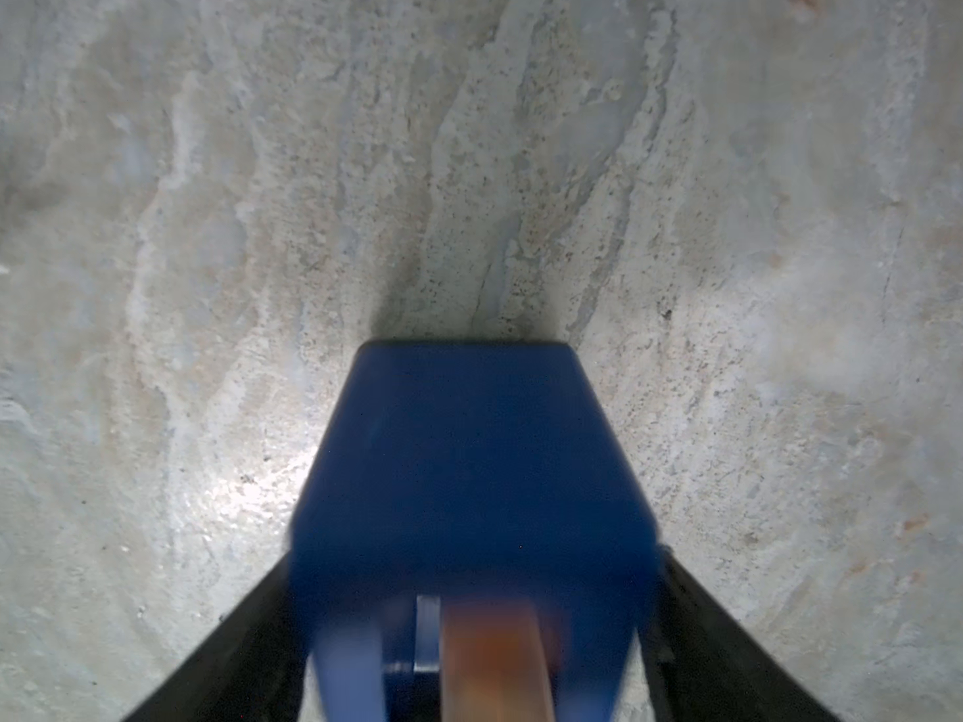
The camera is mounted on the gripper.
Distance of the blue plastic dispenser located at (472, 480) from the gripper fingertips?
Around 0.029 metres to the blue plastic dispenser located at (472, 480).
